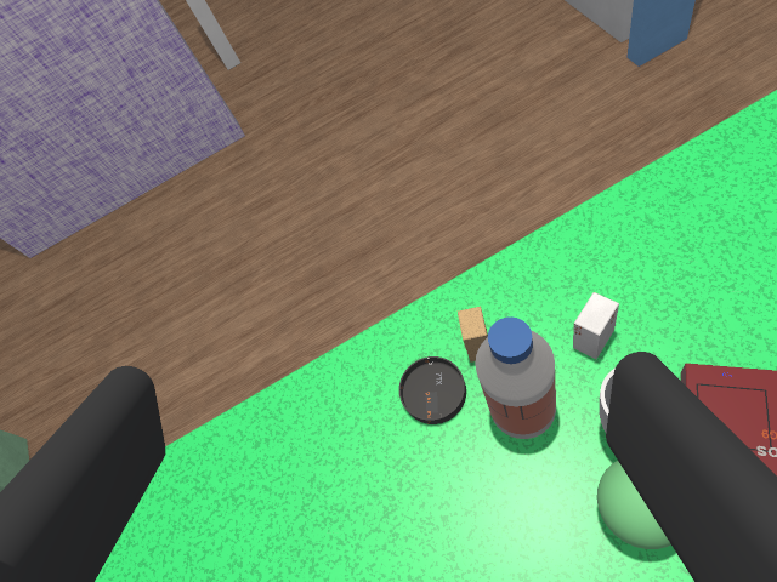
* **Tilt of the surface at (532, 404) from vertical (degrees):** 0 degrees
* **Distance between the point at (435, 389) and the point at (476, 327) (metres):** 0.079 m
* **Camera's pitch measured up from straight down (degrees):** 33 degrees
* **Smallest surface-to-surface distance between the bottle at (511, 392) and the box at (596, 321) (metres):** 0.045 m
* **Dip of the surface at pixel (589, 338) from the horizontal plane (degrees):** 90 degrees
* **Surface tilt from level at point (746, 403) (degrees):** 0 degrees
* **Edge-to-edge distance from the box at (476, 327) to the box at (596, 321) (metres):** 0.075 m
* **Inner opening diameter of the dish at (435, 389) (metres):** 0.060 m
